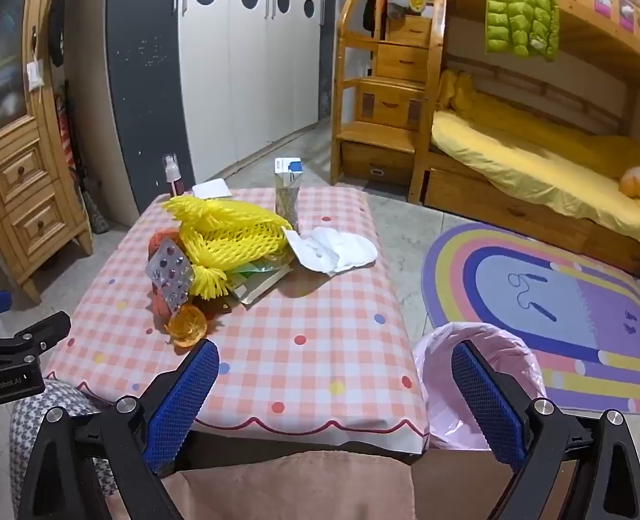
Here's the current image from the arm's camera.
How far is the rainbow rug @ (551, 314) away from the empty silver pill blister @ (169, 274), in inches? It's about 45.9in.
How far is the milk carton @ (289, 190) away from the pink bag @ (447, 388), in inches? It's about 18.9in.
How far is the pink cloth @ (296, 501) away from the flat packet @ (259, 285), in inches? It's about 9.5in.
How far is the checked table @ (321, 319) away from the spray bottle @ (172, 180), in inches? It's about 17.7in.
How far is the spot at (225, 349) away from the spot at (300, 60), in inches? It's about 89.0in.
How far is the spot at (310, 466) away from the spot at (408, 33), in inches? It's about 97.0in.
